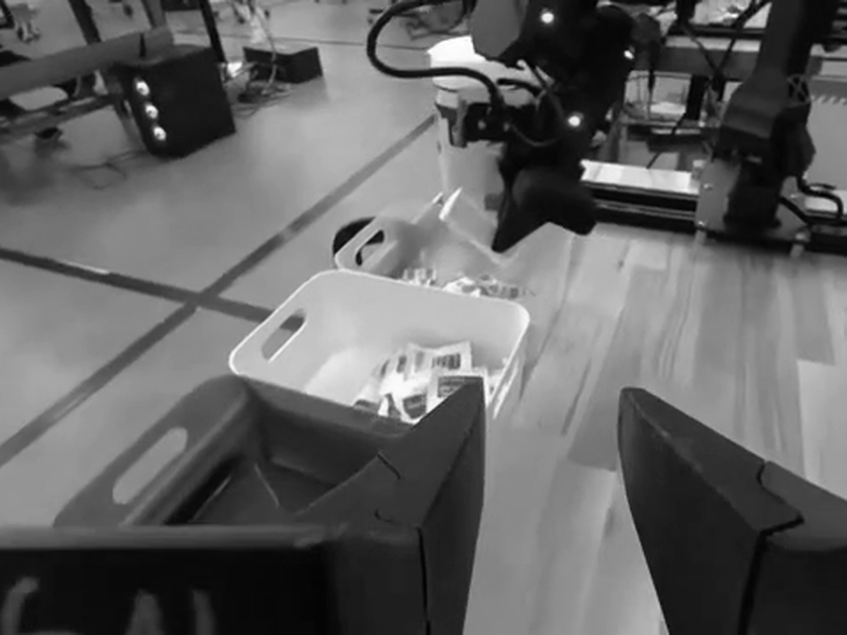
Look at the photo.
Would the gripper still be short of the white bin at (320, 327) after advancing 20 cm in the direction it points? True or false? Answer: True.
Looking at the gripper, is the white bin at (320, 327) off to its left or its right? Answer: Left, judging by the image.
